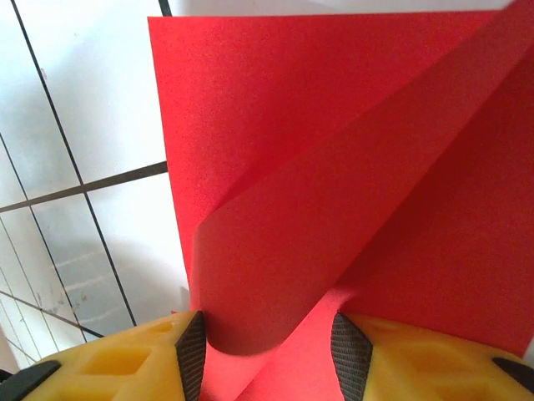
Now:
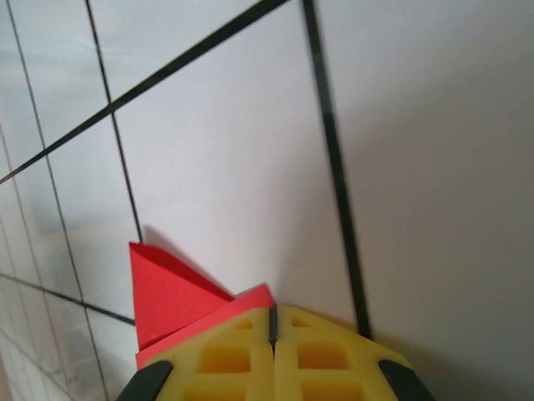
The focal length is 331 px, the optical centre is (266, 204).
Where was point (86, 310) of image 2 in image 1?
[87, 195]
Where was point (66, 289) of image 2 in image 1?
[58, 185]
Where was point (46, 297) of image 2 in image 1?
[35, 212]
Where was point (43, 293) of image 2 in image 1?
[31, 208]
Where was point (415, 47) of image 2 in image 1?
out of view
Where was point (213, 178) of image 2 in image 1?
out of view
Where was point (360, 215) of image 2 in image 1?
out of view
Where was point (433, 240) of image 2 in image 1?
out of view
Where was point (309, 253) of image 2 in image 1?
out of view
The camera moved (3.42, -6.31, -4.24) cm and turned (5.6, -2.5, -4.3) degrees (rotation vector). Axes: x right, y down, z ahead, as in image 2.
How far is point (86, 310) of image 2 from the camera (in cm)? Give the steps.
In image 1: (87, 195)
Lens distortion: small
Corrected for the turn = (87, 195) rotated by (-5.6, 2.5, 4.3) degrees = (105, 215)
Parallax in y = 215 − 310 = -95 px
Pixels from centre = 215 − 204 = 11 px
Depth = (focal length × move down − pixels from centre × move ahead) / parallax = (331 × (-6.31) − 11 × (-4.24)) / (-95) = (-2088.61 − (-46.64)) / (-95) = -2041.97 / (-95) = 21.5 cm
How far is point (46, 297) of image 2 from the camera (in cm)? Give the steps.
In image 1: (35, 212)
Lens distortion: small
Corrected for the turn = (35, 212) rotated by (-5.6, 2.5, 4.3) degrees = (54, 227)
Parallax in y = 227 − 297 = -70 px
Pixels from centre = 227 − 204 = 23 px
Depth = (focal length × move down − pixels from centre × move ahead) / parallax = (331 × (-6.31) − 23 × (-4.24)) / (-70) = (-2088.61 − (-97.52)) / (-70) = -1991.09 / (-70) = 28.4 cm
